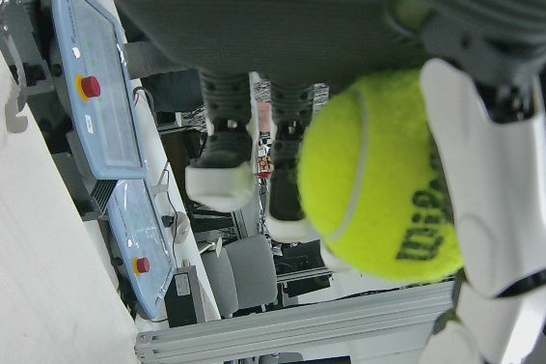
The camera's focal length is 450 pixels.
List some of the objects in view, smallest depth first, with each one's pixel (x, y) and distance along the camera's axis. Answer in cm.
- blue control panel: [143, 243], 90.4 cm
- black box: [183, 304], 107.1 cm

